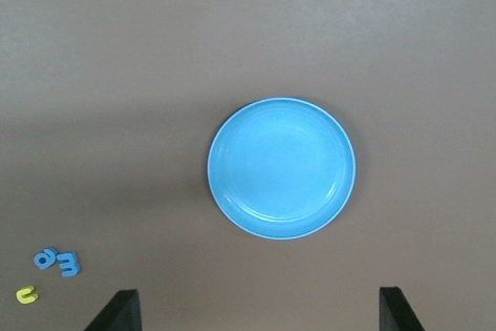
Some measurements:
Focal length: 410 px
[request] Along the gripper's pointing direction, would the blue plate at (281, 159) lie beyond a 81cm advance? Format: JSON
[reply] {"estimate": false}
